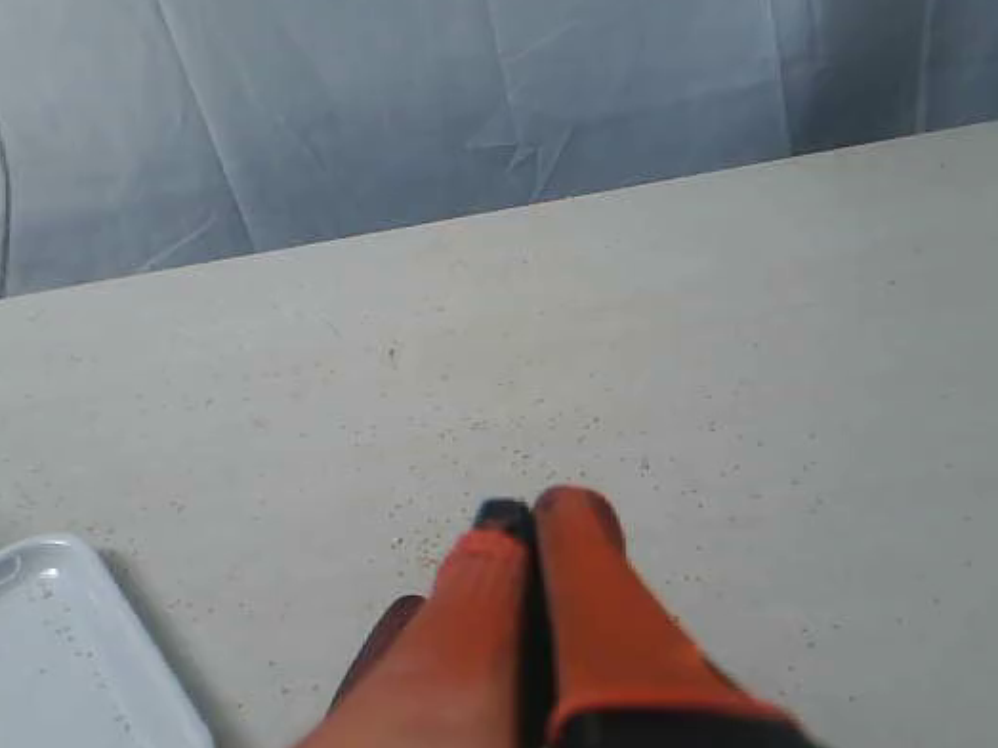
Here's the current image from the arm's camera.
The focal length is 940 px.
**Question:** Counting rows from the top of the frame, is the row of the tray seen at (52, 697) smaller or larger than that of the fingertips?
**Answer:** larger

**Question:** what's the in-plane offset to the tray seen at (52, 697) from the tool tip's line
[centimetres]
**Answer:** left by 18.0 / down by 18.9

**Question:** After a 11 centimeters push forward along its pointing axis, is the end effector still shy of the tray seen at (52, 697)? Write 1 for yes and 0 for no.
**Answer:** 1

